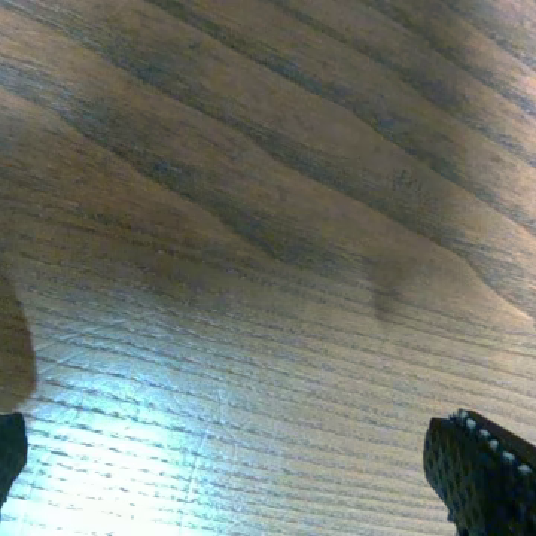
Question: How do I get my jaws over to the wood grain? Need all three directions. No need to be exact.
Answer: right: 0 cm; up: 3 cm; forward: 3 cm

